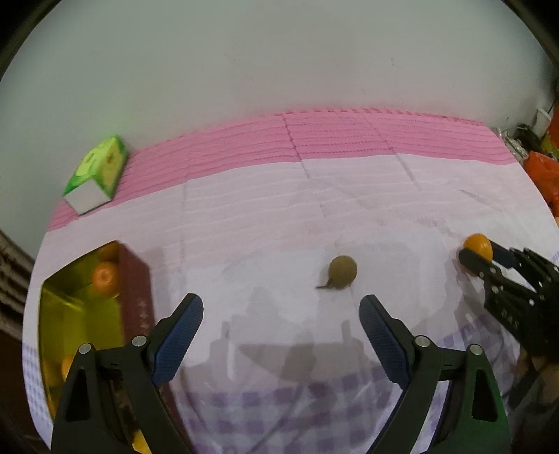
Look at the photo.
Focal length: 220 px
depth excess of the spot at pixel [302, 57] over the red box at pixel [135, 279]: 9.8 cm
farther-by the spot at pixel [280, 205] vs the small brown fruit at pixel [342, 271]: 6.4 cm
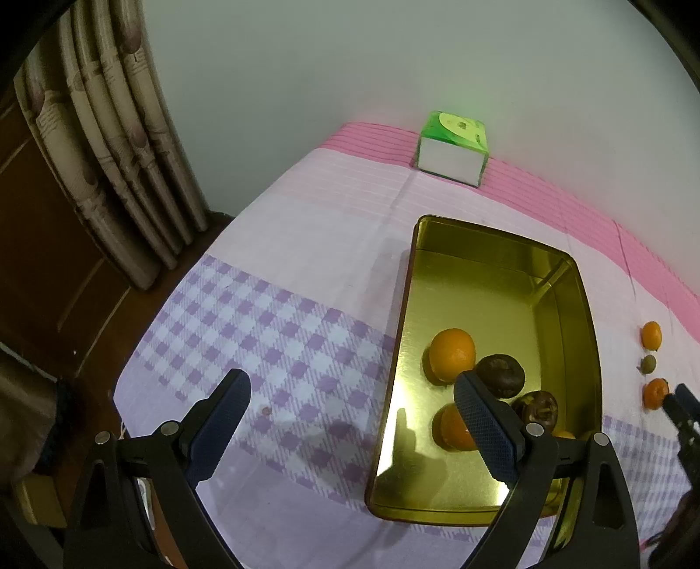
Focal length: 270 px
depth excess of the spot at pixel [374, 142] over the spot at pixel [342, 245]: 12.7 cm
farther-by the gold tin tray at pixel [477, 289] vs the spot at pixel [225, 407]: 15.5 cm
